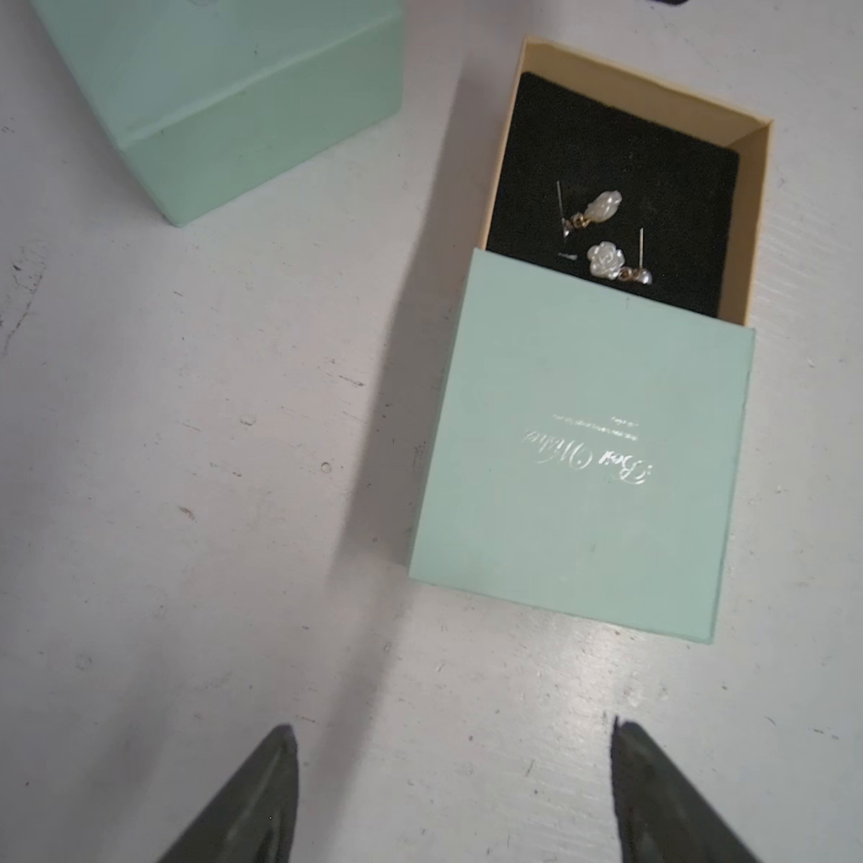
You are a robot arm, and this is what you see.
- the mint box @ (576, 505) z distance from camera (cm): 13.8
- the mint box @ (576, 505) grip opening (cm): 9.0
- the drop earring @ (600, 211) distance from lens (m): 0.163
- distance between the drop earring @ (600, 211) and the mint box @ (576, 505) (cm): 9.5
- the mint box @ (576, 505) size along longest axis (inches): 6.6
